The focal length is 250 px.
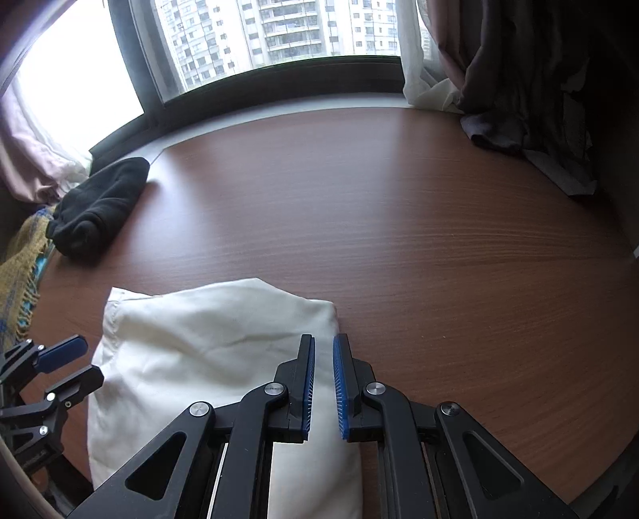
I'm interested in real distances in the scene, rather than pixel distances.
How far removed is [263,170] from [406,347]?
0.878 feet

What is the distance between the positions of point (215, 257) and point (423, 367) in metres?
0.203

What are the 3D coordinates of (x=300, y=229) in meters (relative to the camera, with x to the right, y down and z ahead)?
(-0.020, -0.042, 0.230)

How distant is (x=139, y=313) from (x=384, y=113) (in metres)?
0.471

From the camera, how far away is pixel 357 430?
0.210 feet

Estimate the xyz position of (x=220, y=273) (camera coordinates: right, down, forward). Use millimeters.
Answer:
(-93, 0, 213)

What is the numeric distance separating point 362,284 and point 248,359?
104 mm

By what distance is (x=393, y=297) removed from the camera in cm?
18.3

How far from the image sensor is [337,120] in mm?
369

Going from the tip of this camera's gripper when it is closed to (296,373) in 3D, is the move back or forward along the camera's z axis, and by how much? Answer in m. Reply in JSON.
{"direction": "back", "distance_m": 0.043}

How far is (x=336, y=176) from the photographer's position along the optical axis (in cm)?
27.2

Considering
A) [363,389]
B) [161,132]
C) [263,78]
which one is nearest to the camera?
[363,389]

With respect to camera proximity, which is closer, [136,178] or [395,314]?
[395,314]

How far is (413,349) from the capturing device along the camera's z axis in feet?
0.526

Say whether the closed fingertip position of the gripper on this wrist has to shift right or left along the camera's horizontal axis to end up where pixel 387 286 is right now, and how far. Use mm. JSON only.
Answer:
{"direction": "right", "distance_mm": 50}

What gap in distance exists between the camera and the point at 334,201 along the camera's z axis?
0.248m

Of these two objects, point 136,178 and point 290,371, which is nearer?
point 290,371

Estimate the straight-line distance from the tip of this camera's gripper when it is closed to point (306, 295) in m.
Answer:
0.067

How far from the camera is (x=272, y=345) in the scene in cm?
13.7

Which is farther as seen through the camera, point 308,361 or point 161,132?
point 161,132

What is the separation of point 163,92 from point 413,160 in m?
0.669

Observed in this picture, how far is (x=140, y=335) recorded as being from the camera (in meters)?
0.151

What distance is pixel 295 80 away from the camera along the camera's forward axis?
0.443m

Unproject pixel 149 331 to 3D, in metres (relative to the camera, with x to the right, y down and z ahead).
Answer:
(-0.131, 0.043, 0.150)

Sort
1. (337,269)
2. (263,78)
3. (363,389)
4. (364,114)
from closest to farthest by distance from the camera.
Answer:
1. (363,389)
2. (337,269)
3. (364,114)
4. (263,78)

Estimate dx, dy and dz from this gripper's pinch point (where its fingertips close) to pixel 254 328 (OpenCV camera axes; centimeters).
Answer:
(-4.1, -0.5, 1.1)

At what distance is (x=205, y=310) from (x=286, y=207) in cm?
14.5
